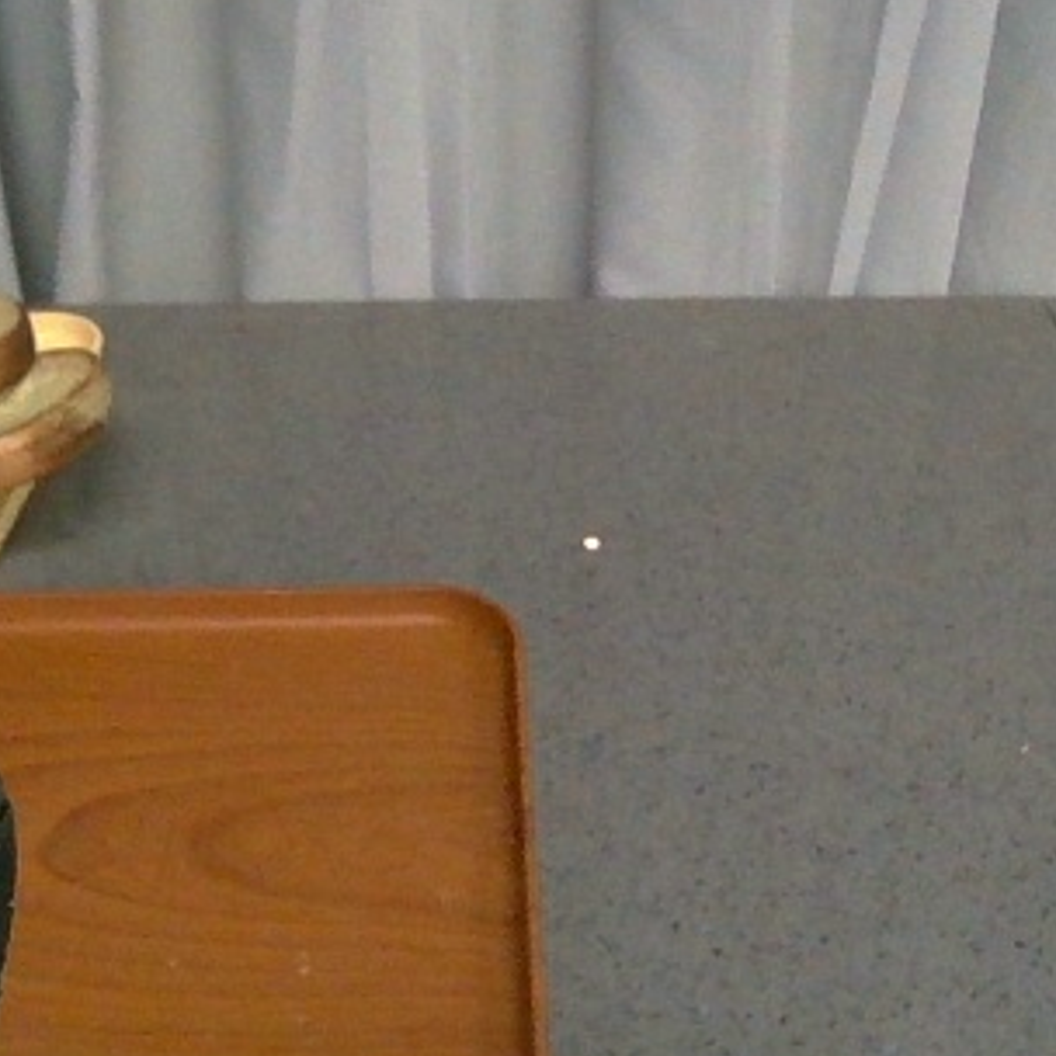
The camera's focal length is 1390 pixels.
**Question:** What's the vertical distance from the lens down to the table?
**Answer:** 31.1 cm

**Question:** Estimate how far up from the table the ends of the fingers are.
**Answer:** 23.7 cm

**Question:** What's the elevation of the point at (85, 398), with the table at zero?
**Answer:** 6.1 cm

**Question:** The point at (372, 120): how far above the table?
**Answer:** 10.0 cm

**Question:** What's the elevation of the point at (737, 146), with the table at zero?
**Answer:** 8.8 cm

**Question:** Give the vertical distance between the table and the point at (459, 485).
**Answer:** 0.0 cm

